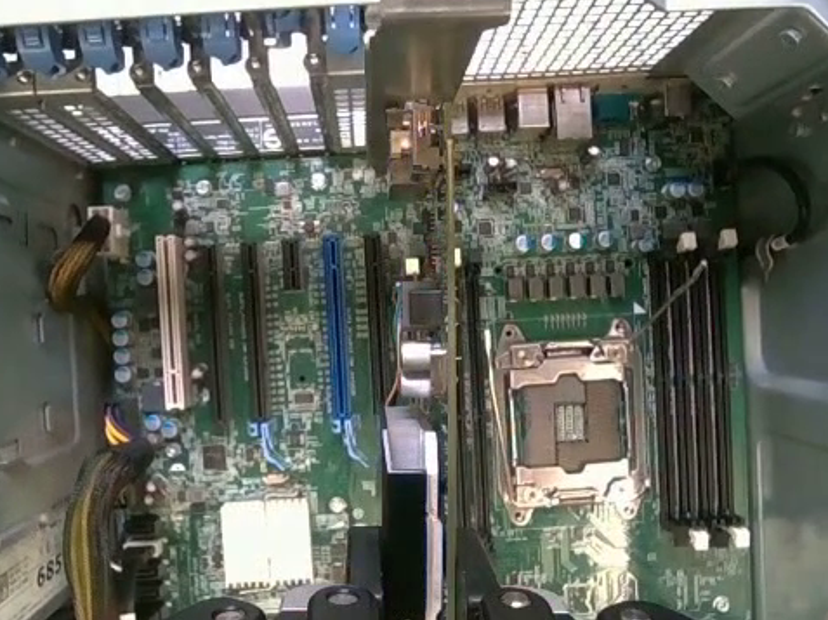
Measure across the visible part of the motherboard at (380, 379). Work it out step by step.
Real span ≈ 31.8 cm
Edge pixels: (113, 393), (739, 361)
Span in the image = √((739 - 113)² + (393 - 361)²) = 627 px
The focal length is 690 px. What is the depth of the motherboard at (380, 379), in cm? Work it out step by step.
Depth = focal length × real span / span in the image = 690 × 31.8 / 627 = 35.0 cm
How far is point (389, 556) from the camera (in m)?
0.138
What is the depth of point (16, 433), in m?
0.267
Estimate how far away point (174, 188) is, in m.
0.345
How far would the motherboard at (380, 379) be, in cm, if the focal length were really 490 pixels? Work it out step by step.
Depth = focal length × real span / span in the image = 490 × 31.8 / 627 = 24.9 cm
